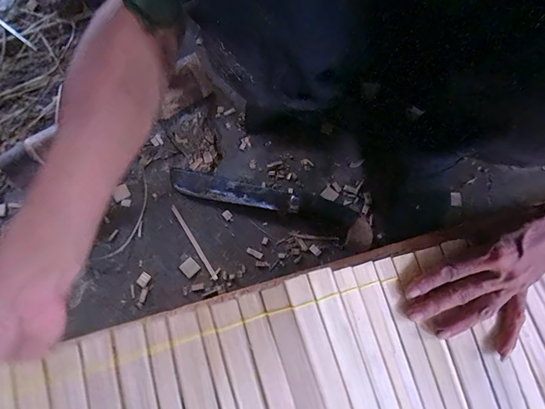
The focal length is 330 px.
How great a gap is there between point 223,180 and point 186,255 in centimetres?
13.4

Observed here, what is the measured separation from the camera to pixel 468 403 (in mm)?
316

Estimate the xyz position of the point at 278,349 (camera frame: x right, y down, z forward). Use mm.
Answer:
(6, 139, 312)

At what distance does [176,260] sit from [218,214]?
0.308ft

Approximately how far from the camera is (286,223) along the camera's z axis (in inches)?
20.29

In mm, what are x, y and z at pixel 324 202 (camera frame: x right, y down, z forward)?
(85, -3, 535)

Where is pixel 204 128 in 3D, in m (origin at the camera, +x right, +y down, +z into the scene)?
(-0.123, -0.138, 0.592)

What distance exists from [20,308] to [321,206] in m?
0.40

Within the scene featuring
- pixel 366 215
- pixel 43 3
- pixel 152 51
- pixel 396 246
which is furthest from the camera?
pixel 43 3

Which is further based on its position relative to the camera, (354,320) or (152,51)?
(354,320)

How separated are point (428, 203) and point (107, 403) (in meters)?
0.50

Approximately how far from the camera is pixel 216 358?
0.997 ft

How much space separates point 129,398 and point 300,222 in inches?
12.62

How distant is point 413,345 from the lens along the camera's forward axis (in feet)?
1.07

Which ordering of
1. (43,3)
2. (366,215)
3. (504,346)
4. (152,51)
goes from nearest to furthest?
(152,51) → (504,346) → (366,215) → (43,3)

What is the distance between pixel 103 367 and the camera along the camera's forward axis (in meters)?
0.29

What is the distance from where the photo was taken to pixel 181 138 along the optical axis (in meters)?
0.58

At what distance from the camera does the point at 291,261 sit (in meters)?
0.50

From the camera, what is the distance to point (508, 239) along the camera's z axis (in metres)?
0.30

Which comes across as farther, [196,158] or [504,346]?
[196,158]

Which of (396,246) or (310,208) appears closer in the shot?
(396,246)

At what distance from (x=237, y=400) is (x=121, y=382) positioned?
0.10 metres

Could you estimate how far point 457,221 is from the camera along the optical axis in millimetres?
516
